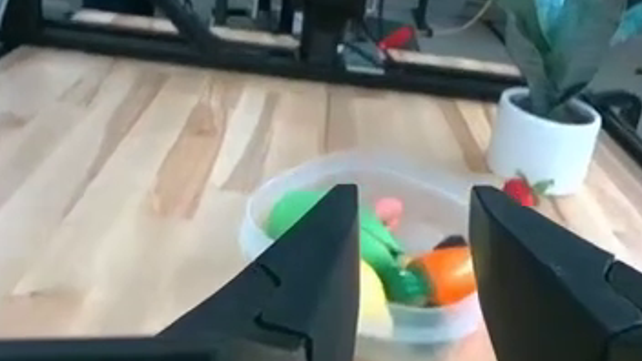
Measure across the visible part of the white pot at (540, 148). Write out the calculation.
Real size ≈ 9.3 cm
Edge pixels: (494, 131), (591, 154)
Size in pixels = sqrt((591 - 494)^2 + (154 - 131)^2) = 100 px
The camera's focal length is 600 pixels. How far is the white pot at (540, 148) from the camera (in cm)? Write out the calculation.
Distance = focal length * real size / size in pixels = 600 * 9.3 / 100 = 55.8 cm
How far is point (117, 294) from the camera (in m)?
0.360
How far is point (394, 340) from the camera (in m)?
0.325
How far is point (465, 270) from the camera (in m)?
0.379
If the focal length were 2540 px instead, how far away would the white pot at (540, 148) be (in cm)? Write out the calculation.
Distance = focal length * real size / size in pixels = 2540 * 9.3 / 100 = 236.2 cm
